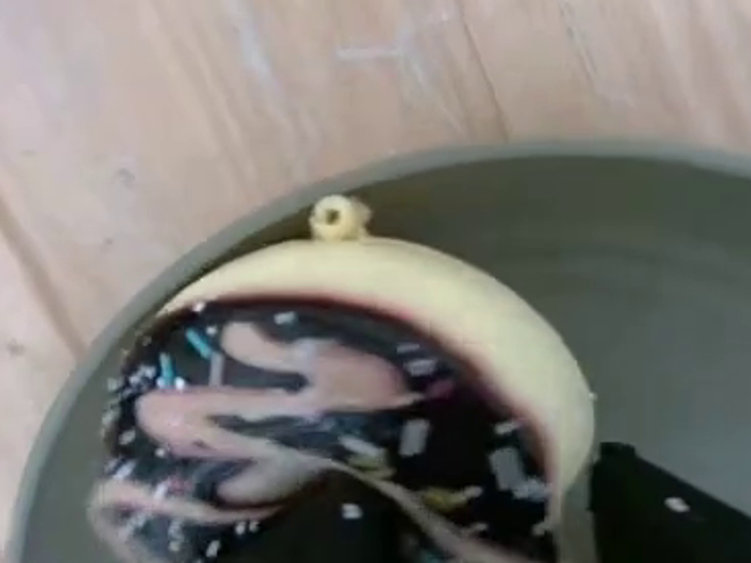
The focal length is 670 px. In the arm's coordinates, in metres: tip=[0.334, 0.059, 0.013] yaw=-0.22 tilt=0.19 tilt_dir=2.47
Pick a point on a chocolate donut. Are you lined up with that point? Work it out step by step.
Chocolate donut: at (369, 394)
Where the gripper would land: (496, 467)
Error right in the image ≈ -0.016 m
Error up in the image ≈ 0.019 m
Image right, in the arm's axes = (cos(yaw), sin(yaw)) = (cos(-0.22), sin(-0.22)) = (0.976, -0.218)
Image up, in the arm's axes = (-sin(yaw), cos(yaw)) = (0.218, 0.976)
Move = error right × image right + error up × image up = -0.016 × (0.976, -0.218) + 0.019 × (0.218, 0.976) = (-0.011, 0.022) m
New position = tip + move = (0.334, 0.059) + (-0.011, 0.022) = (0.323, 0.081) m
Distance to move = √((-0.011)² + 0.022²) = 0.025 m
Lined up (within 0.02 m)? 0.025 ≥ 0.02, so no
